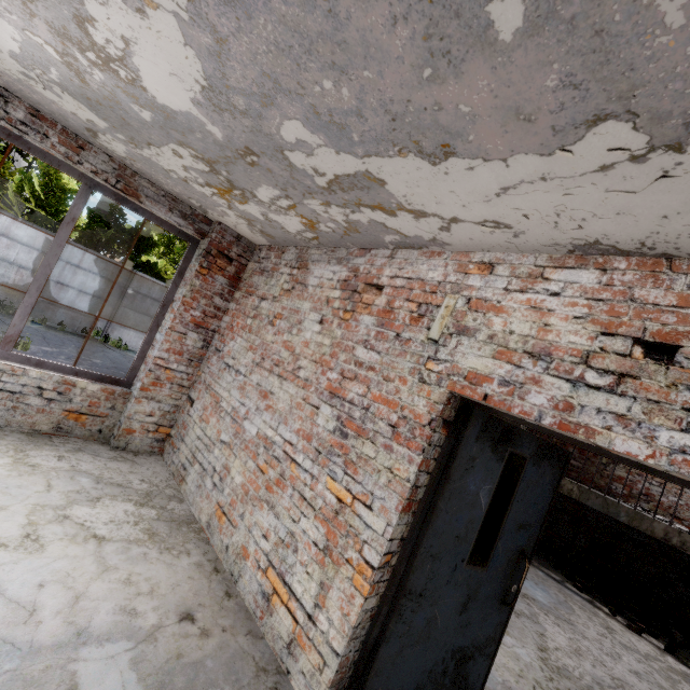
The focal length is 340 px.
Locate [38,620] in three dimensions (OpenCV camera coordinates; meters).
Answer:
(-1.79, 1.61, 2.02)

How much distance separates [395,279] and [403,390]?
981mm

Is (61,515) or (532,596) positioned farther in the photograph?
(532,596)

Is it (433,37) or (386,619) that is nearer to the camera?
(433,37)

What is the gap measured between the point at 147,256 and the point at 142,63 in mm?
23693

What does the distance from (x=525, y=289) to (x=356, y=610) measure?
2.28 meters

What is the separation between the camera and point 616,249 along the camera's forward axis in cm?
183

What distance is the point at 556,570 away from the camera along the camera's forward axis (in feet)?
23.4

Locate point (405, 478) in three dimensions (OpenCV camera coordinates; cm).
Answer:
(40, 87, 225)

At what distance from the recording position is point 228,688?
2.09 meters

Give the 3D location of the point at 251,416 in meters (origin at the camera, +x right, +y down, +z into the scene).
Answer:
(-0.97, 0.75, 3.61)

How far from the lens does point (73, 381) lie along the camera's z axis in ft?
13.3

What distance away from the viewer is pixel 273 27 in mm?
1400

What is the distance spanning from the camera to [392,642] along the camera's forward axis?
2322mm

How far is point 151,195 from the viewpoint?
4148 mm

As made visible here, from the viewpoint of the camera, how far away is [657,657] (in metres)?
5.10

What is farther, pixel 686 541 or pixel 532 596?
pixel 686 541

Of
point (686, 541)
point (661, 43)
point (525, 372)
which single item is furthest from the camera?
point (686, 541)

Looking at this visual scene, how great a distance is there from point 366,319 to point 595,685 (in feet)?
15.5

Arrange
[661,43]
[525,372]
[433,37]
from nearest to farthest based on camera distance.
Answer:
[661,43] → [433,37] → [525,372]

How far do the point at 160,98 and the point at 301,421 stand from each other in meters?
2.58

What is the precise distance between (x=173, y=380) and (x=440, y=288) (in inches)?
147

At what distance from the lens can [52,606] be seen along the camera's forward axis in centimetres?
213
